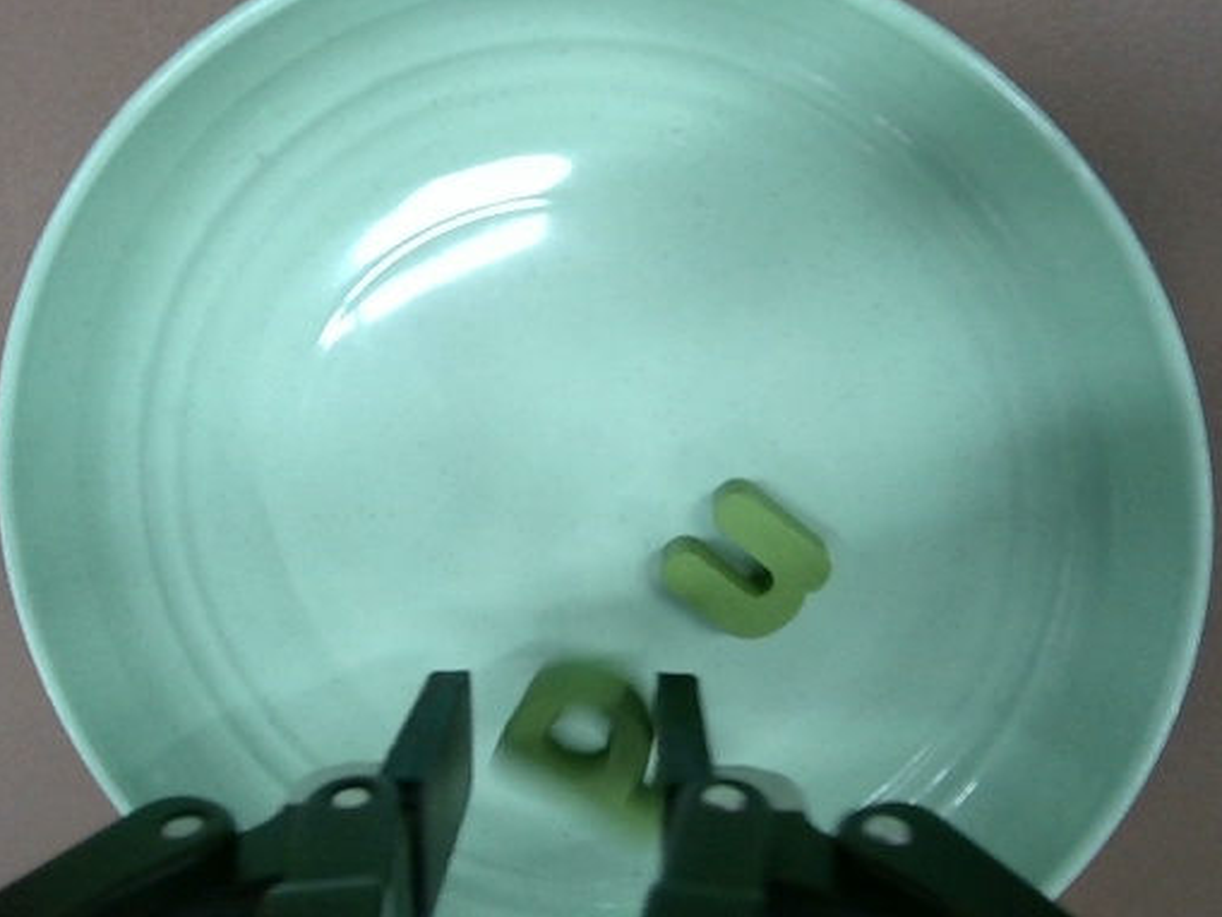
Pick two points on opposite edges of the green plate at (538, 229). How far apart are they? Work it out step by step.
Actual span ≈ 19.2 cm
Edge pixels: (3, 540), (1178, 332)
Apparent span = √((1178 - 3)² + (540 - 332)²) = 1193 px
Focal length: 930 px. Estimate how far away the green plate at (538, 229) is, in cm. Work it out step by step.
Depth = focal length · actual span / apparent span = 930 · 19.2 / 1193 = 15.0 cm
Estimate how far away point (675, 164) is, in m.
0.15
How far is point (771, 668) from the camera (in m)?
0.17
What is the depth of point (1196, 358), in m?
0.16
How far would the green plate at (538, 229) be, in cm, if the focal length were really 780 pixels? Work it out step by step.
Depth = focal length · actual span / apparent span = 780 · 19.2 / 1193 = 12.6 cm
